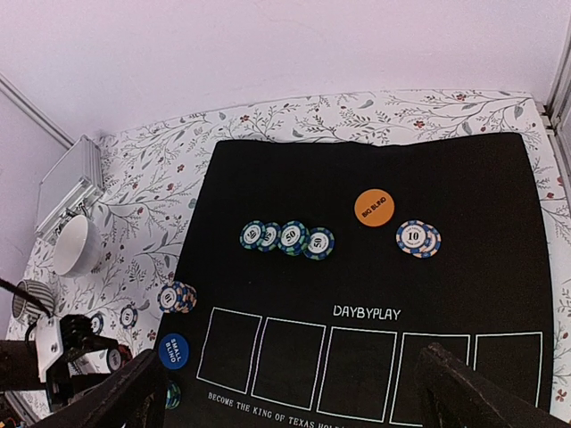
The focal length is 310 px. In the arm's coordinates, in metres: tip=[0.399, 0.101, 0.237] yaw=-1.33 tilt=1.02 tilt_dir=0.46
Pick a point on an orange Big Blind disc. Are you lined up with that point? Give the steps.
Orange Big Blind disc: pixel (373, 204)
Where the gripper would land if lowered vertically: (363, 369)
Gap right in the picture ≈ 0.032 m
Gap up in the picture ≈ 0.186 m
Picture right, in the arm's axes = (cos(yaw), sin(yaw)) = (cos(-1.33), sin(-1.33)) = (0.238, -0.971)
Picture up, in the arm's axes = (-sin(yaw), cos(yaw)) = (0.971, 0.238)
Move = gap right × picture right + gap up × picture up = 0.032 × (0.238, -0.971) + 0.186 × (0.971, 0.238) = (0.188, 0.013) m
Target = tip + move = (0.399, 0.101) + (0.188, 0.013) = (0.587, 0.114) m
Distance to move = √(0.188² + 0.013²) = 0.188 m
Lined up (within 0.02 m)? 0.188 ≥ 0.02, so no
